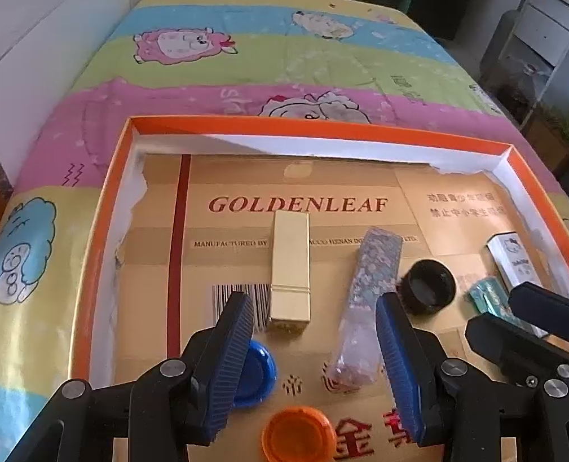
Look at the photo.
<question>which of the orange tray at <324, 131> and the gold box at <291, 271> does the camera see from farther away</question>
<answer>The orange tray.</answer>
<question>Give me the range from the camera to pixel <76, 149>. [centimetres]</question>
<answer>22.0 centimetres.</answer>
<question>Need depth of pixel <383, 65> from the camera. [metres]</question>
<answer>0.370 metres.</answer>
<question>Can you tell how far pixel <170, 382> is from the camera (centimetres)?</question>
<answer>7.5 centimetres.</answer>
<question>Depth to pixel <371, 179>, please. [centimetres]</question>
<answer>23.6 centimetres.</answer>
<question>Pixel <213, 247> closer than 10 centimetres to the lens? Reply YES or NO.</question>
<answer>NO.</answer>
